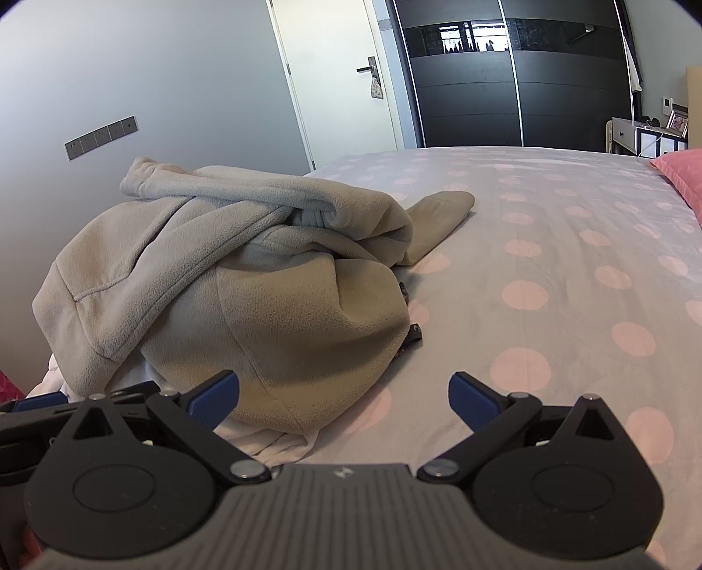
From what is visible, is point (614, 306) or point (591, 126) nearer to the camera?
point (614, 306)

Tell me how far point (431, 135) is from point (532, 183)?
5.187 ft

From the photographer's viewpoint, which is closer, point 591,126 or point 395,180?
point 395,180

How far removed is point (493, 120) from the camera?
1.854 m

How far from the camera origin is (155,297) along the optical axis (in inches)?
11.56

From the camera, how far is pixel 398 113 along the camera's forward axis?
6.792ft

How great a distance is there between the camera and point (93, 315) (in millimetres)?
282

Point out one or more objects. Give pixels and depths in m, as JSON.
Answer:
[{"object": "bed", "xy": [548, 263], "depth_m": 0.473}]

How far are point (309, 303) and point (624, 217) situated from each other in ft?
2.412

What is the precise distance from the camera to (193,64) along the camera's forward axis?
1.393 meters

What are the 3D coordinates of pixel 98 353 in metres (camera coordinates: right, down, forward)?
(-0.255, 0.060, 0.262)

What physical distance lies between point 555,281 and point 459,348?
20.8 cm

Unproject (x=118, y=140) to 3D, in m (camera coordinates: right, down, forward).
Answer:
(-1.086, -0.732, 1.145)

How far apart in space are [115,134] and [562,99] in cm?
257.7

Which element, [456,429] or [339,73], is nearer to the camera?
[456,429]

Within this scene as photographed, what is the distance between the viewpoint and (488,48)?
1.555m

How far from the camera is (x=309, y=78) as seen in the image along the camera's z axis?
2.118 m

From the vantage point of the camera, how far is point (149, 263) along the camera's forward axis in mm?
309
